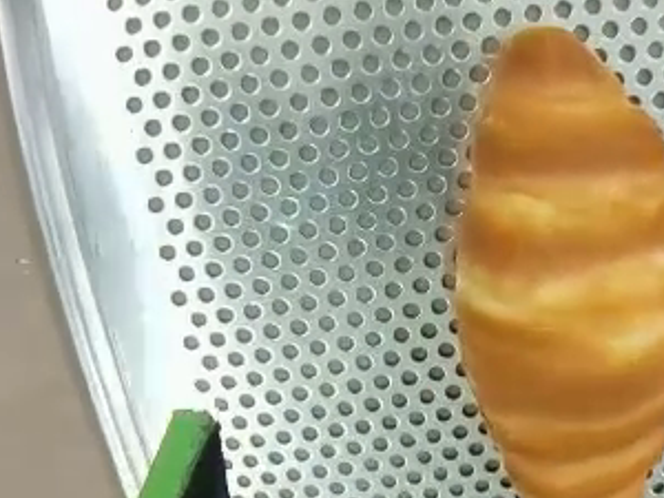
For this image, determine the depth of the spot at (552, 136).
Somewhere near 17.3 centimeters.
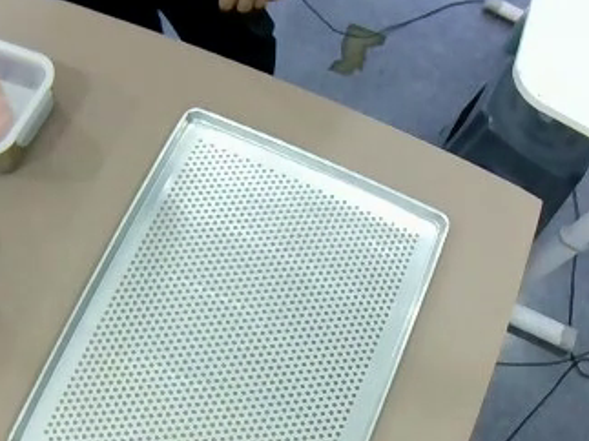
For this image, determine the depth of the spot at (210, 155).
Somewhere near 69.7 centimeters.
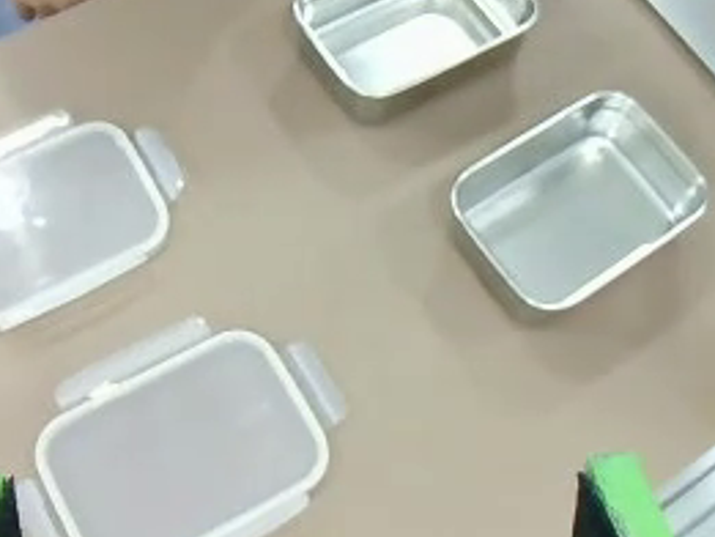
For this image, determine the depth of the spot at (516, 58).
Somewhere near 84.0 centimeters.
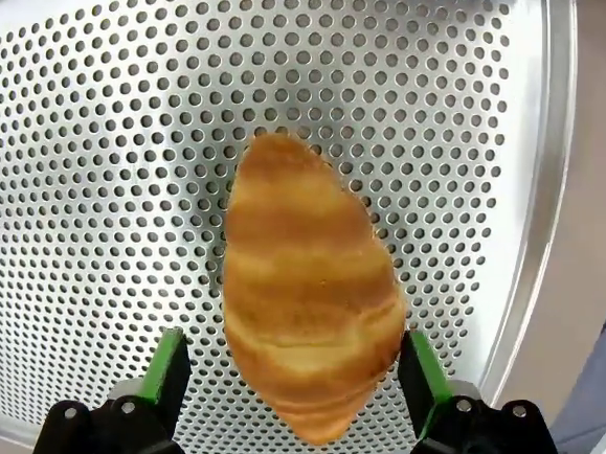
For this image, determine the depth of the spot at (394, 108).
Somewhere near 13.6 centimeters.
